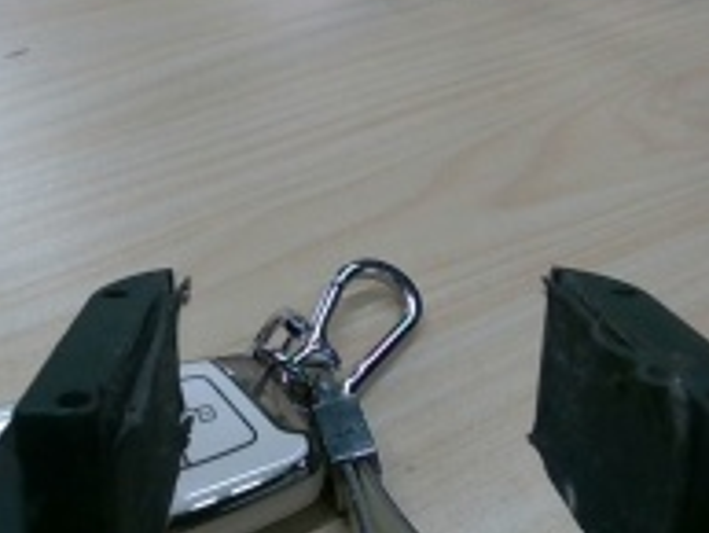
1. From the viewpoint of this shot, is the surface at [369, 406] under 30 centimetres away? (Y/N)
Y
2. Out of the surface at [75, 398] and the surface at [354, 233], which is closer in?
surface at [75, 398]
3. Measure how much further back the surface at [31, 218] is relative to the surface at [659, 520]. In cm, please. A rough figure will do.
14
4. Does the gap between the lens and the surface at [137, 119] exceed 52 centimetres? (Y/N)
N
